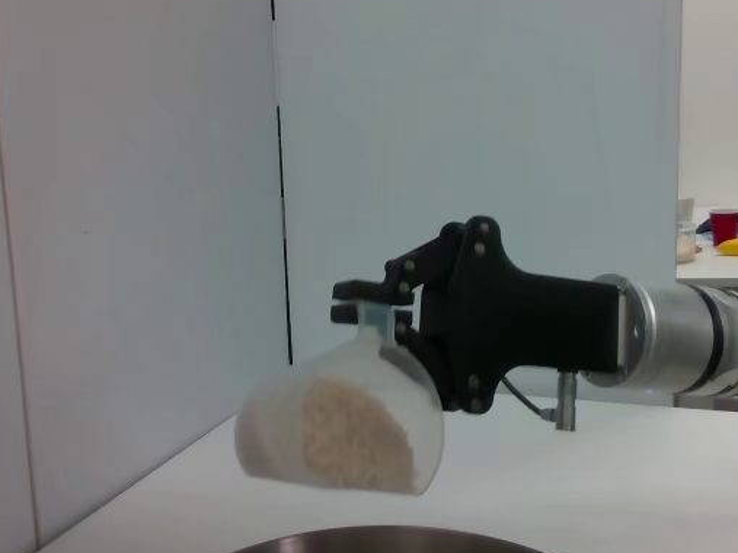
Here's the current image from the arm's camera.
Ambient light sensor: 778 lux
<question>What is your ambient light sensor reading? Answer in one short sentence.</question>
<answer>My ambient light sensor reads 778 lux.</answer>
<question>Give me the depth of the red cup located at [724, 223]. In mm, please. Number only.</question>
<answer>2117</answer>
<question>Say the depth of the point at [281, 501]. In mm, please. Number only.</question>
<answer>678</answer>
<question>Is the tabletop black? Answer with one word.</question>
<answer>No</answer>
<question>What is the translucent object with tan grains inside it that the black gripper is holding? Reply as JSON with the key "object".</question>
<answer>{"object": "cup"}</answer>
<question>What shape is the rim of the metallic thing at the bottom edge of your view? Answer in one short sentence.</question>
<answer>The rim is curved, like part of a circle.</answer>
